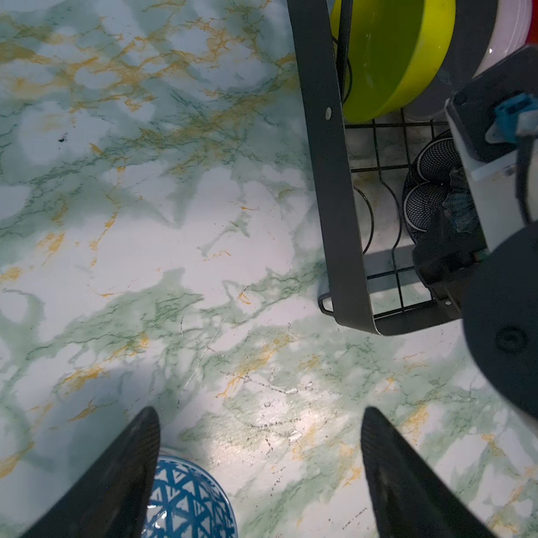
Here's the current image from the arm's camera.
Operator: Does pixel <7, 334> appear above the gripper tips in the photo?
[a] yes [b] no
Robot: [a] yes
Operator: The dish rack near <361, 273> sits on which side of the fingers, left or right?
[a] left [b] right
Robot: [b] right
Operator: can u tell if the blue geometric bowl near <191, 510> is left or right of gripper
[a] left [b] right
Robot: [a] left
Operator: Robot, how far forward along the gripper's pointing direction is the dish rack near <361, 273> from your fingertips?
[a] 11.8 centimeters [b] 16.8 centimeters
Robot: [a] 11.8 centimeters
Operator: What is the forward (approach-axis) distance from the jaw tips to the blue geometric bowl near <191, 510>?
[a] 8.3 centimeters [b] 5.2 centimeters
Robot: [b] 5.2 centimeters
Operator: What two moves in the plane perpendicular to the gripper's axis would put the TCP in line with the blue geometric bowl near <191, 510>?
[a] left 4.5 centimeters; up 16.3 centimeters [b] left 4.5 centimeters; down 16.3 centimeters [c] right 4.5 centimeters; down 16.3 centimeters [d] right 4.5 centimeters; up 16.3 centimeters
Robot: [b] left 4.5 centimeters; down 16.3 centimeters
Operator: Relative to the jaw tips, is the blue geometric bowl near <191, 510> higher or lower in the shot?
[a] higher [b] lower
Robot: [b] lower
